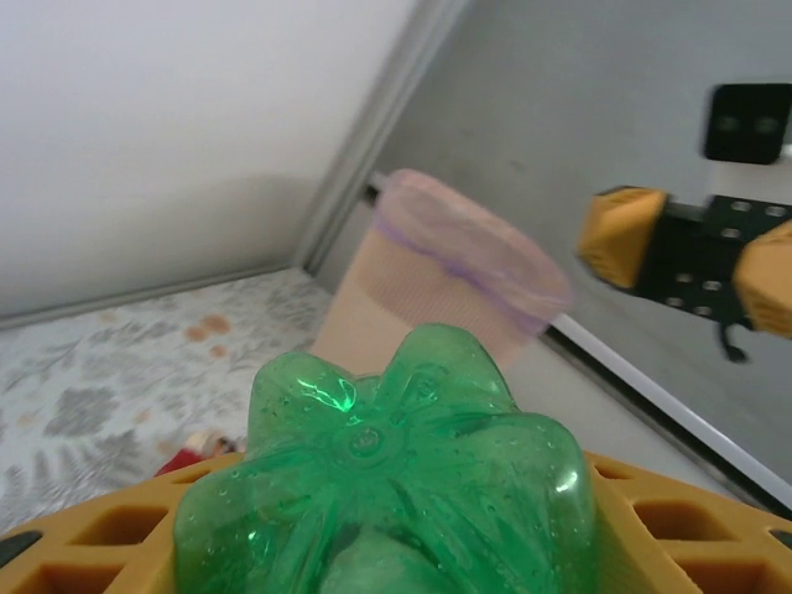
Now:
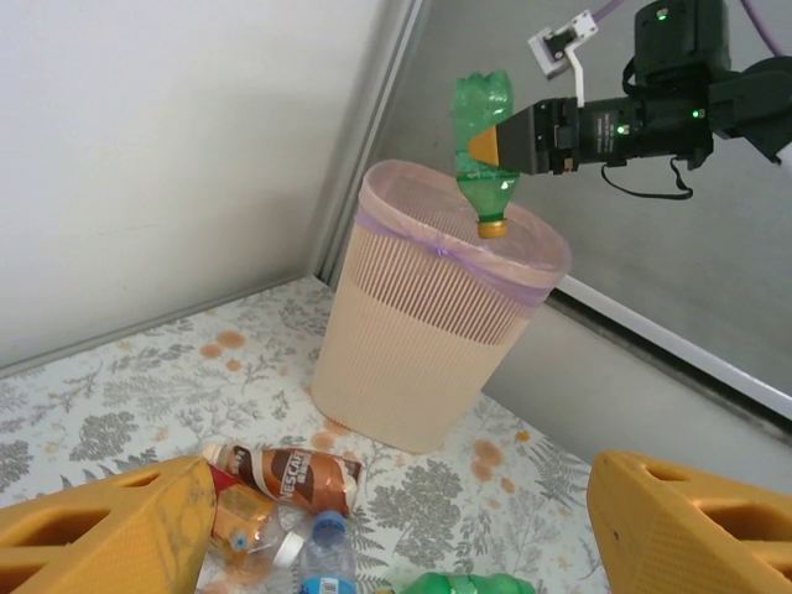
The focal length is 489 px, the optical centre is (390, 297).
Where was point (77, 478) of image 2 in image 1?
[52, 454]
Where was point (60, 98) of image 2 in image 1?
[86, 52]
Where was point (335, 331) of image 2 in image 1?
[332, 332]
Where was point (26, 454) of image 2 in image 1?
[2, 422]
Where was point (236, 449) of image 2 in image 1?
[222, 442]
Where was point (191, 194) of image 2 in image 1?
[196, 170]
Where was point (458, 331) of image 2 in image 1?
hidden
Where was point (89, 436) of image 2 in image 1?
[67, 410]
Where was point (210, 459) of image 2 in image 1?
[195, 448]
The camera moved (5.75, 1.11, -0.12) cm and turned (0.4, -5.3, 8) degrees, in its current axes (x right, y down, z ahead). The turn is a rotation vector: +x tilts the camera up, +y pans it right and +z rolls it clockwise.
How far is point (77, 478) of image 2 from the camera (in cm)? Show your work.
Match in image 1: (52, 454)
Lens distortion: small
Without the rotation = (52, 454) rotated by (-0.4, 5.3, -8) degrees = (138, 489)
Parallax in x = 138 - 77 = 61 px
Pixels from centre = 138 - 390 = -252 px
Depth = (focal length * move right - pixels from centre * move ahead) / parallax = (489 * 5.75 - (-252) * (-0.12)) / 61 = (2811.75 - 30.24) / 61 = 2781.51 / 61 = 45.6 cm
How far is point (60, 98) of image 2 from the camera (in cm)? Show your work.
Match in image 1: (86, 52)
Lens distortion: small
Without the rotation = (86, 52) rotated by (-0.4, 5.3, -8) degrees = (118, 108)
Parallax in x = 118 - 60 = 58 px
Pixels from centre = 118 - 390 = -272 px
Depth = (focal length * move right - pixels from centre * move ahead) / parallax = (489 * 5.75 - (-272) * (-0.12)) / 58 = (2811.75 - 32.64) / 58 = 2779.11 / 58 = 47.9 cm
